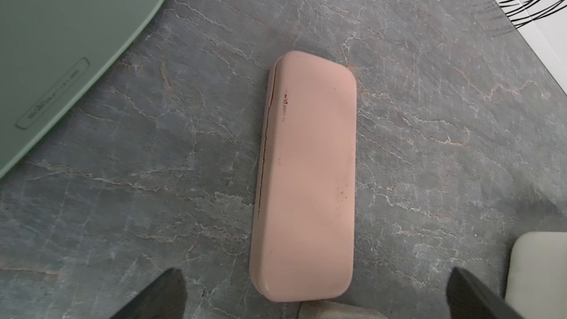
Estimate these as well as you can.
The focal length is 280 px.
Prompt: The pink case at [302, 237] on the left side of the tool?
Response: yes

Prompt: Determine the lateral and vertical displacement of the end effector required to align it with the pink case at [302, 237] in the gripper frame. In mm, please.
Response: The sideways and vertical offset from the gripper's axis to the pink case at [302, 237] is 10 mm left and 64 mm down.

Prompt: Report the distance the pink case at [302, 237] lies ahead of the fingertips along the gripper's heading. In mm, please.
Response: For the fingertips to be even with the pink case at [302, 237], the arm must advance 73 mm.

